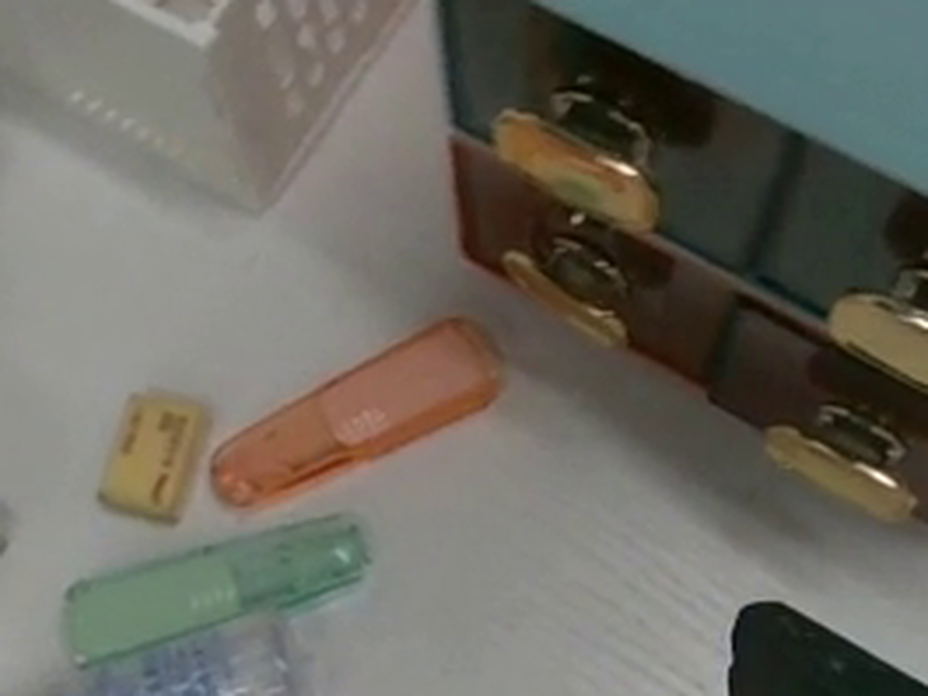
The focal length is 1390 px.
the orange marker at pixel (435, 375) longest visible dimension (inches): 3.4
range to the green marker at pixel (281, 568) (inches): 14.8
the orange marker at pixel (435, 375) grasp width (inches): 1.0
